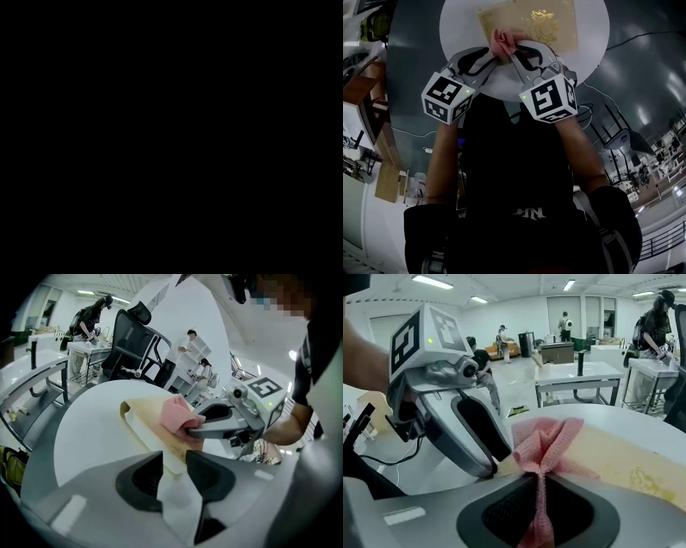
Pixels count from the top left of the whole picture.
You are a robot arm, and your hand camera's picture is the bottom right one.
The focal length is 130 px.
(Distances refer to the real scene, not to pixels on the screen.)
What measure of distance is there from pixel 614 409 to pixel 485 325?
6179mm

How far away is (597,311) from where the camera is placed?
13.056 ft

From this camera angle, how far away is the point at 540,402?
3.434 ft

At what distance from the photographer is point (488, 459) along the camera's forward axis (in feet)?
0.428

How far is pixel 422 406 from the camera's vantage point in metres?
0.122

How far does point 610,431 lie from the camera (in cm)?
19.0

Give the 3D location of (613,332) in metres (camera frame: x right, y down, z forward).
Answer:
(4.331, -3.637, 4.200)

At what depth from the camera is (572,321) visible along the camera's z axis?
4.467 m

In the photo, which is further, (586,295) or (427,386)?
(586,295)

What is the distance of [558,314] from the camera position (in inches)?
174.31

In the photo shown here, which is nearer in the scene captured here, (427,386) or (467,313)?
(427,386)

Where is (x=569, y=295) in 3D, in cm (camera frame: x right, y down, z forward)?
(201.6, -475.2, 387.3)

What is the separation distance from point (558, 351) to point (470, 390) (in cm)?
316.2

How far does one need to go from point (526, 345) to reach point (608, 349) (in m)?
3.206

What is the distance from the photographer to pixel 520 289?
3.597 metres

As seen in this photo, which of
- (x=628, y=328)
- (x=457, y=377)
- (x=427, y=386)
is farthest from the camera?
(x=628, y=328)

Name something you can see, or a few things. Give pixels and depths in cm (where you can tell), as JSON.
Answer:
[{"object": "cloth", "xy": [544, 439], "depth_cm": 10.9}, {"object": "cover", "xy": [654, 476]}]

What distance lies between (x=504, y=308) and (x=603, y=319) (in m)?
4.388
